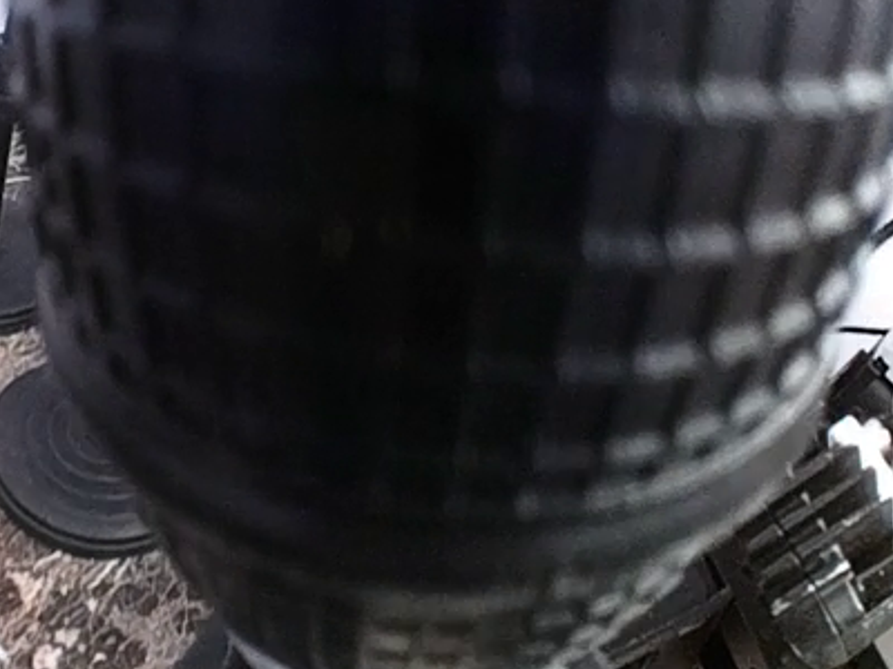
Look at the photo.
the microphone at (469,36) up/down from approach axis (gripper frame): 8 centimetres up
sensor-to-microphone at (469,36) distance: 4 centimetres
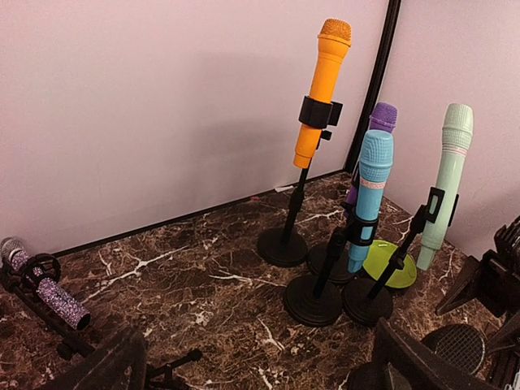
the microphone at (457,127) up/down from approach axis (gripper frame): 5 centimetres up
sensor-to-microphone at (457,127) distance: 29 centimetres
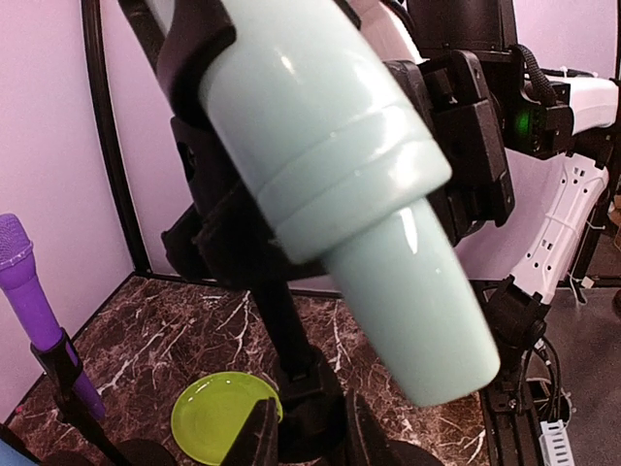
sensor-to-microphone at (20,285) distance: 20 centimetres
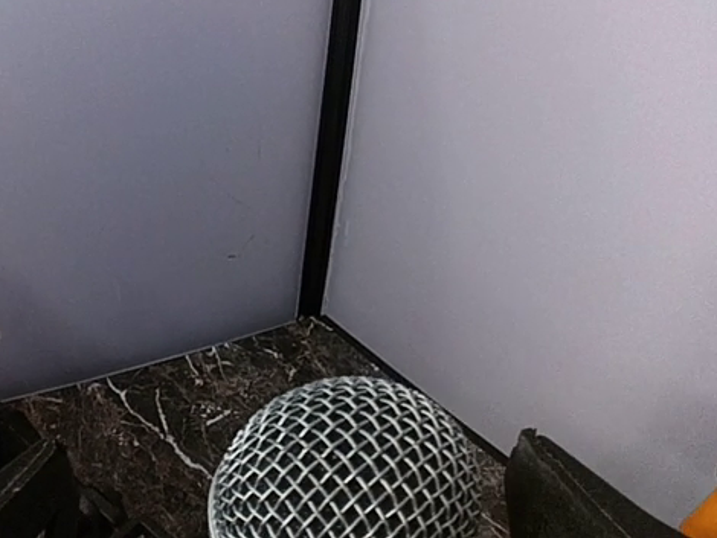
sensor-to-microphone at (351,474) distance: 7 centimetres
